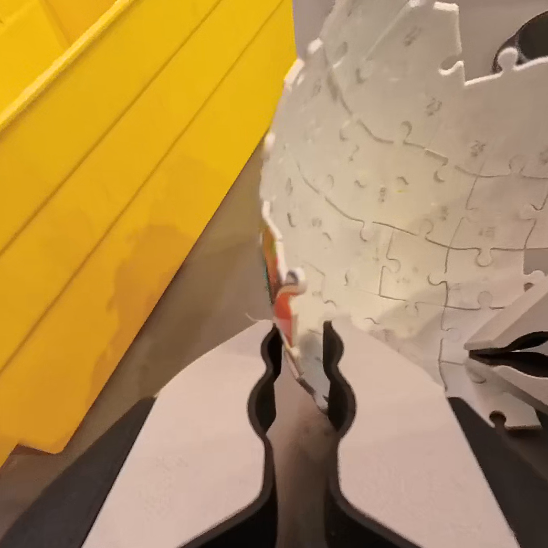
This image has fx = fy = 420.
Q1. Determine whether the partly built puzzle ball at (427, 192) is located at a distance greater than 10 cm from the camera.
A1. yes

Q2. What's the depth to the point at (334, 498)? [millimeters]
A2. 64

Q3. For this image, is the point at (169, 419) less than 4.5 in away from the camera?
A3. yes

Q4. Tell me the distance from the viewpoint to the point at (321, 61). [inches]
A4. 4.9

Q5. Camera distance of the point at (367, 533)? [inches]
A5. 2.3

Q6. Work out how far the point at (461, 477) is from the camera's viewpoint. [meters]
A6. 0.067

